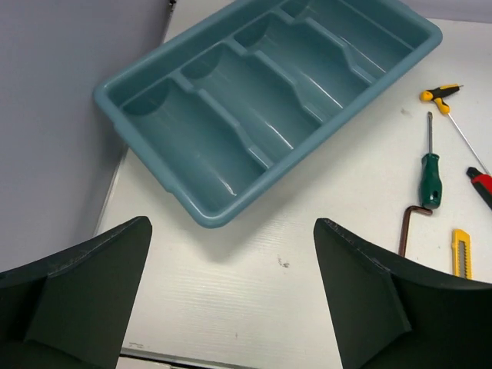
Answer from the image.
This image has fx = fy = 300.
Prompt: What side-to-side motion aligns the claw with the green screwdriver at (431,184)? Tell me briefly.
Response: For the green screwdriver at (431,184): 29 cm right.

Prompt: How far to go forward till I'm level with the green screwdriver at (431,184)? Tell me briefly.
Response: About 21 cm, forward only.

